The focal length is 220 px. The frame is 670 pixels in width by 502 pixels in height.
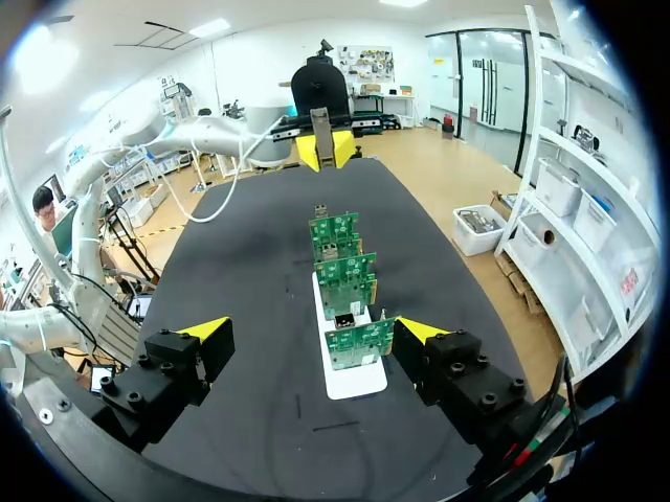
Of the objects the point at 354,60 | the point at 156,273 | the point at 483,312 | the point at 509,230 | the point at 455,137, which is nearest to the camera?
the point at 483,312

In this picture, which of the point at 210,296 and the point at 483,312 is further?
the point at 210,296

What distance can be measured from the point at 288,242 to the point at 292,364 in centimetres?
27.2

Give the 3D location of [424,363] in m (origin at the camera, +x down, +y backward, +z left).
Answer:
(0.046, -0.069, -0.039)

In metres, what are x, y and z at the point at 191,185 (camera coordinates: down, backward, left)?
(-0.893, -2.835, 1.975)

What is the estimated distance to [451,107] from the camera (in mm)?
3206

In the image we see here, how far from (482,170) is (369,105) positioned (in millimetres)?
2485

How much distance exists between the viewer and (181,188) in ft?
9.403

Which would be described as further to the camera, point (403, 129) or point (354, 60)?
point (403, 129)

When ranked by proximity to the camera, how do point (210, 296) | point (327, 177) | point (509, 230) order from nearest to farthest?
point (210, 296)
point (327, 177)
point (509, 230)

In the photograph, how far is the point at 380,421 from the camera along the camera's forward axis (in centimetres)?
20.2

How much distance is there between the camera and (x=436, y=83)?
3.247 metres

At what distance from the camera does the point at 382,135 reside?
3443 millimetres

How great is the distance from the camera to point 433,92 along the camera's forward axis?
11.353ft

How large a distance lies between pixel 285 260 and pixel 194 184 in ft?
10.360

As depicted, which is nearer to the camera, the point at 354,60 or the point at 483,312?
the point at 483,312

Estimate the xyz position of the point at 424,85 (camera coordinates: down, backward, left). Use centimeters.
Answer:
(-332.4, -334.6, -212.5)

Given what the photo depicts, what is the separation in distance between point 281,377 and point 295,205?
0.441 meters

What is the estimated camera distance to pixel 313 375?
0.868ft

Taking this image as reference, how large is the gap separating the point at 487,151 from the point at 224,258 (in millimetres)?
4190

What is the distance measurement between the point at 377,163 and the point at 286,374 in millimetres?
711

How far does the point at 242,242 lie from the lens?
508mm

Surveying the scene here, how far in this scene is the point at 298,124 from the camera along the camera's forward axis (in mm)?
241
